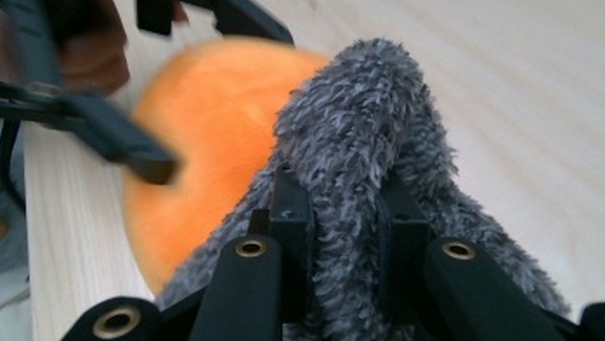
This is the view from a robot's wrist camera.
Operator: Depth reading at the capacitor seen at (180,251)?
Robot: I can't spot any capacitor.
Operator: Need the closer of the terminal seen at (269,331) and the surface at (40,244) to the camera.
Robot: I can't spot any terminal.
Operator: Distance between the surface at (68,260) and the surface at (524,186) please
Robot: It comes to 25.2 centimetres.
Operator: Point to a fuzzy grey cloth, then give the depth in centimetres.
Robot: (361,127), 8.2 centimetres
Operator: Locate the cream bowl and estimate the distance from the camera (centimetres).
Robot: I can't see the cream bowl here.
